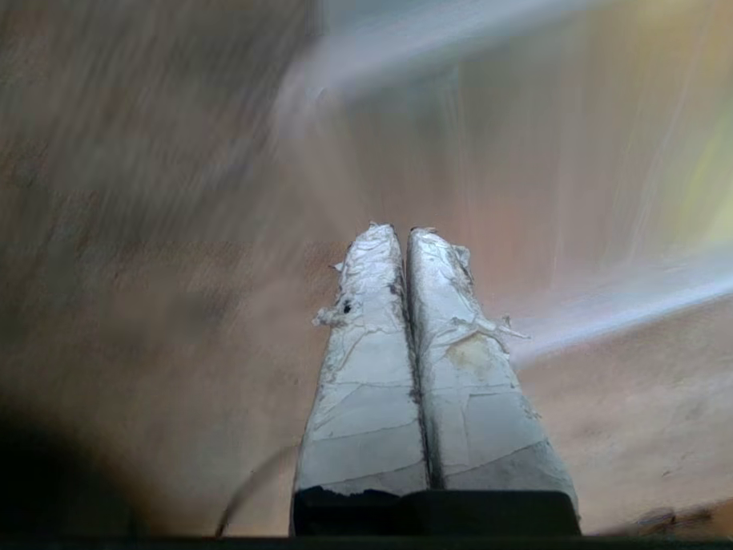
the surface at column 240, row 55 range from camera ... 20.6 centimeters
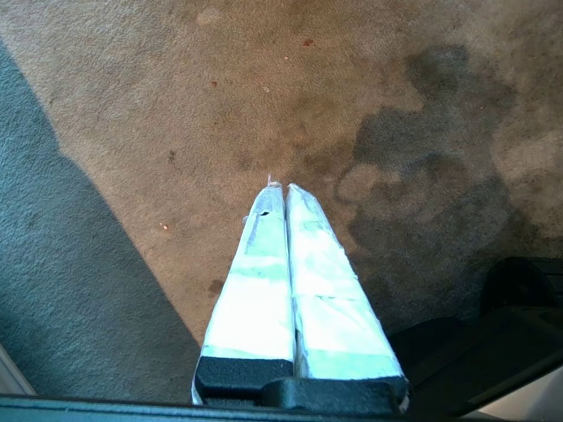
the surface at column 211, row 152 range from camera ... 48.2 centimeters
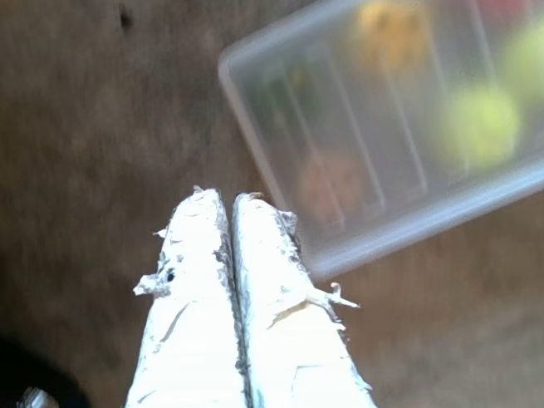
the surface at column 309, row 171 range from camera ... 43.2 centimeters
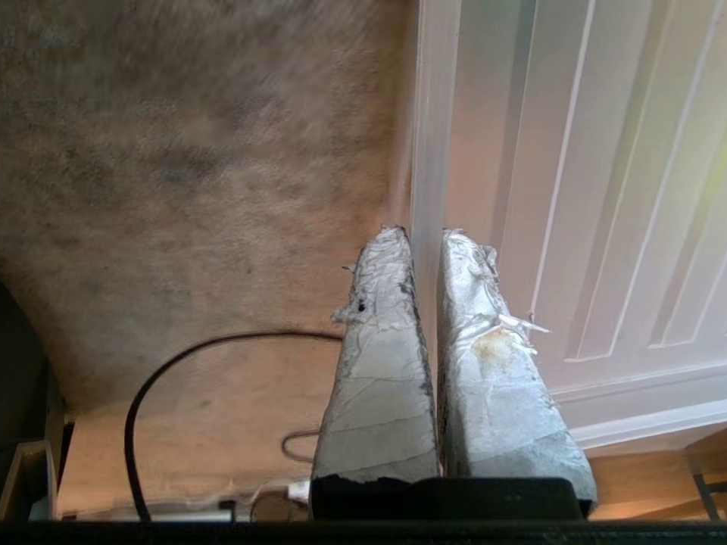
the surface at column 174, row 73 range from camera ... 23.8 centimeters
